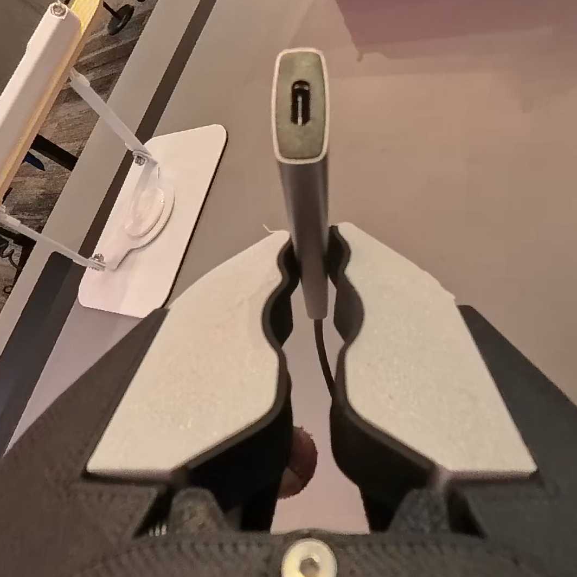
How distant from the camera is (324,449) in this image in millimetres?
282

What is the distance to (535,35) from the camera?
29.1cm

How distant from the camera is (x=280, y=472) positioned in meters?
0.080

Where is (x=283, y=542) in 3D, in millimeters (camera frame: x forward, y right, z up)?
(53, 0, -30)

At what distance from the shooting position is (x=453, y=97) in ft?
1.032

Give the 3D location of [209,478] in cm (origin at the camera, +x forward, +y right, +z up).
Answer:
(6.7, -1.1, -2.8)

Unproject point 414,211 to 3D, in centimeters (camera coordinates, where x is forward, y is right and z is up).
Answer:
(30.2, 9.1, 5.6)

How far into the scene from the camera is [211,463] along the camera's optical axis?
6.7 centimetres

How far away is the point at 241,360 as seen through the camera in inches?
3.24

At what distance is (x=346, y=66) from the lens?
0.399 metres

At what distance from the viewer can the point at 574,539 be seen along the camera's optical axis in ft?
0.179

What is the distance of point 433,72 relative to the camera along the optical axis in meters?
0.335
